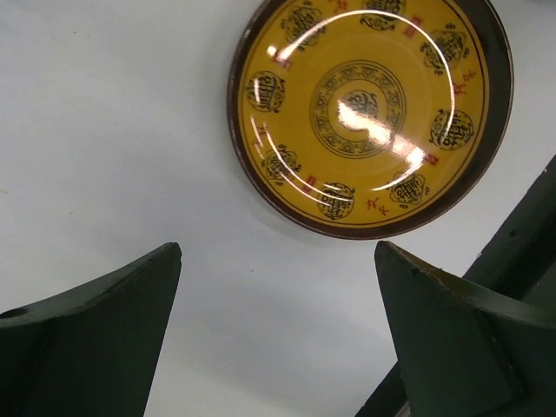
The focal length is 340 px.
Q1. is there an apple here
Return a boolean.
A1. false

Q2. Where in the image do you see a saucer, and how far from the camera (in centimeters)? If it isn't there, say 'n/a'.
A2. (369, 114), 19 centimeters

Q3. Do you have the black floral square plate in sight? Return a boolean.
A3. false

